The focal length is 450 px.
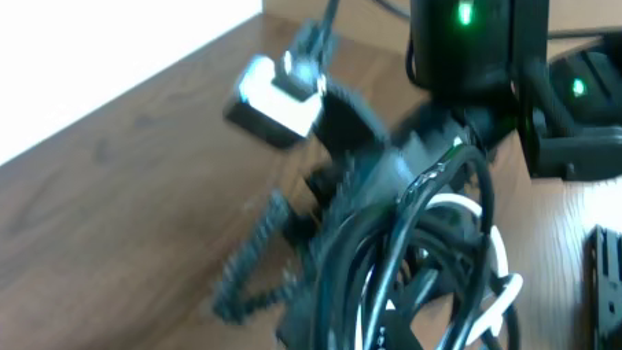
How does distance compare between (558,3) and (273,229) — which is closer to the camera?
(273,229)

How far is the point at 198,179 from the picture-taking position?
24.13 inches

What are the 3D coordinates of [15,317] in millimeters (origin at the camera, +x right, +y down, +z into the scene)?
(-279, 136, 451)

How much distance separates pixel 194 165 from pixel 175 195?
6.1cm

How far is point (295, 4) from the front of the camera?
3.235ft

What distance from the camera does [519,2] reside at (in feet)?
0.656

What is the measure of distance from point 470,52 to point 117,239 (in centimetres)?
45.2

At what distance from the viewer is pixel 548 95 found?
22.2 centimetres

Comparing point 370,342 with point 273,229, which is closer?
point 370,342

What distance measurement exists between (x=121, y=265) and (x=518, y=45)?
45.2 centimetres

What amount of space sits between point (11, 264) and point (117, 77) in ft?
1.115

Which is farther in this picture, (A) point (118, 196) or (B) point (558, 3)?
(B) point (558, 3)

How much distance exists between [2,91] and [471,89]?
0.578 meters

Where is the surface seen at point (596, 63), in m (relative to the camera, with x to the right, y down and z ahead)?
(0.158, -0.062, 0.231)

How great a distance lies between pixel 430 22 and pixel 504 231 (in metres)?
0.442

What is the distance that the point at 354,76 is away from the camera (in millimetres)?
854

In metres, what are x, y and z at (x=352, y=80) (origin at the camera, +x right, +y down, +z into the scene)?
(0.080, -0.179, 0.843)

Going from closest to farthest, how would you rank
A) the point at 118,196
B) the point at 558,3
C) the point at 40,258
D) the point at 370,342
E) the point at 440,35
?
the point at 370,342
the point at 440,35
the point at 40,258
the point at 118,196
the point at 558,3

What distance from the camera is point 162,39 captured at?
787mm

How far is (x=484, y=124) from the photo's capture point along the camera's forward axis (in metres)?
0.238

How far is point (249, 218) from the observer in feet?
1.858

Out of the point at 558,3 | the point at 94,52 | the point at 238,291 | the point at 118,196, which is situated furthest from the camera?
the point at 558,3

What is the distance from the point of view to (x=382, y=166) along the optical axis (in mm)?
187
